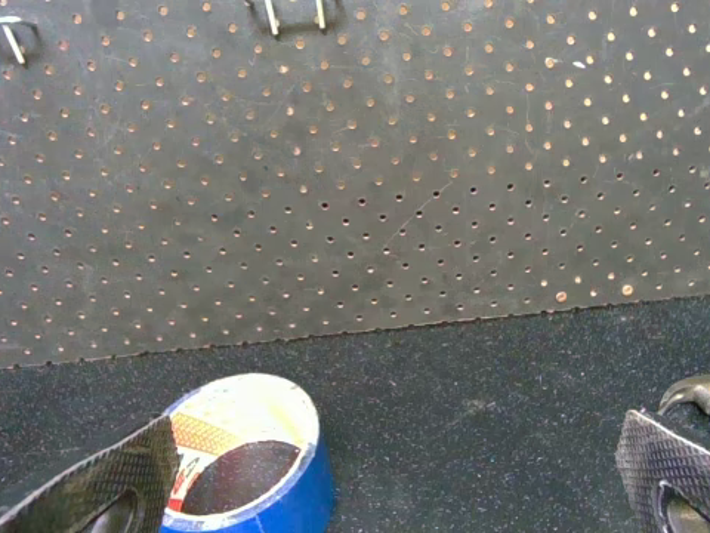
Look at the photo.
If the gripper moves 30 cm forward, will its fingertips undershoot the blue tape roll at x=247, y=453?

No.

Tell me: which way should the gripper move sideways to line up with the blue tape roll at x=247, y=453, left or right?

Left.

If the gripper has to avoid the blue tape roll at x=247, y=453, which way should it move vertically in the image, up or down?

Up.

